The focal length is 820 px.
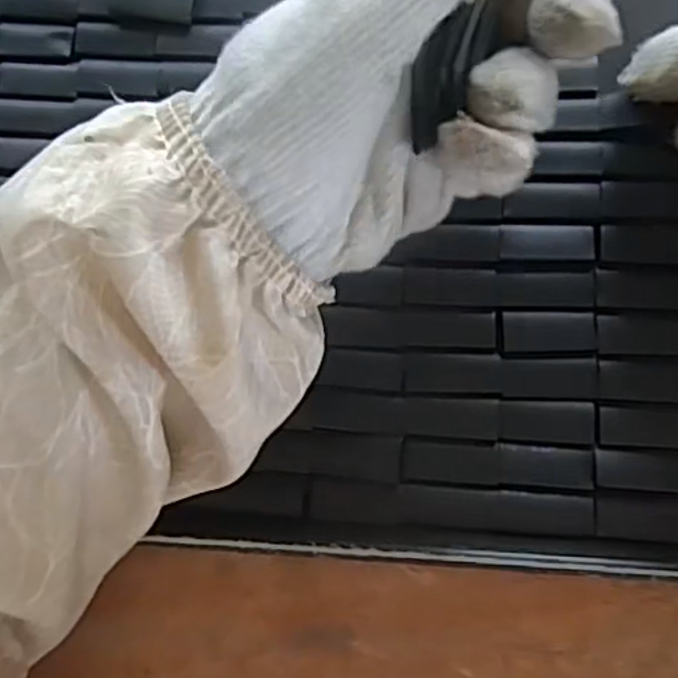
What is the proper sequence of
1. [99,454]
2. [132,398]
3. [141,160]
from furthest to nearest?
1. [99,454]
2. [132,398]
3. [141,160]

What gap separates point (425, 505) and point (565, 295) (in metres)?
0.09

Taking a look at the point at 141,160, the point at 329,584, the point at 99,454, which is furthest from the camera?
the point at 329,584

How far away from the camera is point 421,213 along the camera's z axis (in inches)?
9.87

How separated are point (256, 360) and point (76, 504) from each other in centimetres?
7.2

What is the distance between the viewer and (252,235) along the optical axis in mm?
206

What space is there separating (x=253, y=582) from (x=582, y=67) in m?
0.22

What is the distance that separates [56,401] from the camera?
0.22m

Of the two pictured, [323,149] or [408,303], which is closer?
[323,149]

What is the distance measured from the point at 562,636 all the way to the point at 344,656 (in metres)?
0.08

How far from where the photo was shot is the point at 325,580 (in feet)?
0.99

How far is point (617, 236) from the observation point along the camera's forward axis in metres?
0.28

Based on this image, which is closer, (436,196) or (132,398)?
(132,398)

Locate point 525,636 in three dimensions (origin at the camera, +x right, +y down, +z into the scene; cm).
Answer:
(6.4, 10.2, 29.5)

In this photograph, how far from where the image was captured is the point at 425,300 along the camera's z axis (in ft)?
0.94

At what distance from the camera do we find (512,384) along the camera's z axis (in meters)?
0.28

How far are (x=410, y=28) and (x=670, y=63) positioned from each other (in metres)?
0.10

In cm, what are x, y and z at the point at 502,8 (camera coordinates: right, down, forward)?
(4.8, -9.7, 23.5)

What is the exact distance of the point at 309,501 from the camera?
0.29 metres

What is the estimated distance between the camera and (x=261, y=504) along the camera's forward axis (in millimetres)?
287

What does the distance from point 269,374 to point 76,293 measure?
2.33 inches

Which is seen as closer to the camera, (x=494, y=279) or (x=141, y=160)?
(x=141, y=160)

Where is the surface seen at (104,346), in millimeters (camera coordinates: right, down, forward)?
(-61, 2, 212)
